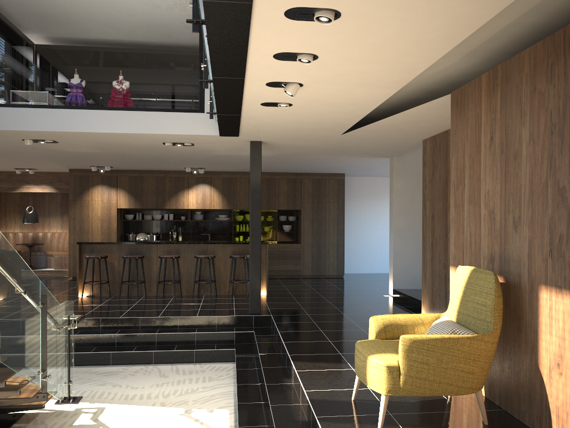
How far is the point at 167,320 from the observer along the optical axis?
741 centimetres

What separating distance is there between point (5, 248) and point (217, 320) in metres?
3.92

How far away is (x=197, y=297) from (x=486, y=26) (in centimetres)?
691

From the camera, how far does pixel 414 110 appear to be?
5.51m

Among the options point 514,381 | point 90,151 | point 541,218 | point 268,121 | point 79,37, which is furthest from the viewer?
point 79,37

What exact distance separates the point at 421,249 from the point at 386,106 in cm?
370

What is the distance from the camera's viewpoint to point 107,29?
1129 inches

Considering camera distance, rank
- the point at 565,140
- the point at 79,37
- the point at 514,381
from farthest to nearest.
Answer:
the point at 79,37 → the point at 514,381 → the point at 565,140

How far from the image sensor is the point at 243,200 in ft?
41.2

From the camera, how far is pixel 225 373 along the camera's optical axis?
6.47 m

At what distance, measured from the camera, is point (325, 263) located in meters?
12.8

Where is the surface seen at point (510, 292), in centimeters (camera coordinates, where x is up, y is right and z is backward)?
(-54, 170, -373)

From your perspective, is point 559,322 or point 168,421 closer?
point 559,322

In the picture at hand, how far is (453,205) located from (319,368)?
2038 millimetres

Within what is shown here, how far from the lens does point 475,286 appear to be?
12.2ft

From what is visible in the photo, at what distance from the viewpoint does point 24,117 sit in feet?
22.7

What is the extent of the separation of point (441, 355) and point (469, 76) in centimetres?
328

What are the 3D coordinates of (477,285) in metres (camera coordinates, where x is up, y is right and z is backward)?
(-0.48, 1.44, -3.68)

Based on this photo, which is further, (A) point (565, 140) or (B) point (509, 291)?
(B) point (509, 291)

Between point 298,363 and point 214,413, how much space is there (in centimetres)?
103

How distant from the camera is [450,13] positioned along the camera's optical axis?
9.67 ft

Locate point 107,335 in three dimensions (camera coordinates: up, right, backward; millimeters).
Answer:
(-1631, -2538, -7045)

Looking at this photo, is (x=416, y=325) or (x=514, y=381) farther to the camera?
(x=416, y=325)
